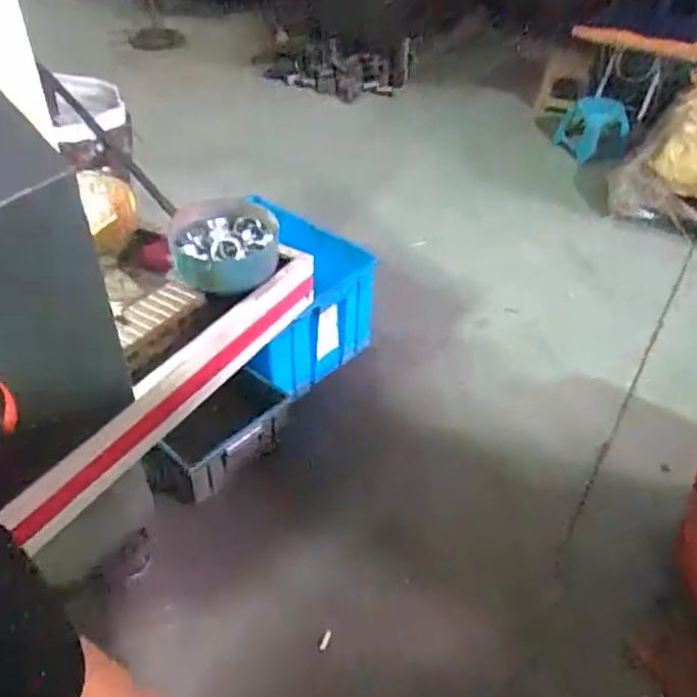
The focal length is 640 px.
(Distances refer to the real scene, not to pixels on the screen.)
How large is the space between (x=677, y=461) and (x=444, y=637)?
811 mm

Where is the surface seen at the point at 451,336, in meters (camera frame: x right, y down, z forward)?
(0.346, -0.040, 2.155)

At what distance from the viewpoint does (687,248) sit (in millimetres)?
2316

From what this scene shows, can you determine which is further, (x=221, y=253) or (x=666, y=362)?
(x=666, y=362)

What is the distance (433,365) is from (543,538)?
0.65 m

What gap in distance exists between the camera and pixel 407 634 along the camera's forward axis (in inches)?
60.66

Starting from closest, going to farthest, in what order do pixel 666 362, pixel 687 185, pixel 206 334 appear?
pixel 206 334 < pixel 687 185 < pixel 666 362

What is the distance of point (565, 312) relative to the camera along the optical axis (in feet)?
7.17

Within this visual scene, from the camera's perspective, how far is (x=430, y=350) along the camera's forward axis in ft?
7.00

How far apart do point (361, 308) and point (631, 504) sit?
0.92m

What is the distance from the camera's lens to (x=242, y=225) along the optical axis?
1.16 metres

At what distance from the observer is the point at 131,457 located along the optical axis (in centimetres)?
96.8

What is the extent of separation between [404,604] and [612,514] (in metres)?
0.60

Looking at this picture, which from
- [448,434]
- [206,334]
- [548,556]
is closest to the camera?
[206,334]

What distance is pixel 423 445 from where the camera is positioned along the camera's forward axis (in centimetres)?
194.2

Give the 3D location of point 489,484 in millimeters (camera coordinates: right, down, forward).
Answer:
(402, 390, 1833)

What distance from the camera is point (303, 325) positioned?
1820 mm

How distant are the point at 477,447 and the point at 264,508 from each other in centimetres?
66.4

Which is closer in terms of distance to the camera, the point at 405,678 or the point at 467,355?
the point at 405,678

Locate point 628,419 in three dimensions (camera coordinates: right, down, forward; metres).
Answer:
(0.829, 0.210, 1.903)

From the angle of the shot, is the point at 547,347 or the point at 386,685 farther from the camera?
the point at 547,347

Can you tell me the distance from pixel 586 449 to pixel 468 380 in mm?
418

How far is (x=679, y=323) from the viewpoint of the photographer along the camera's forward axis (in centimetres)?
248.3
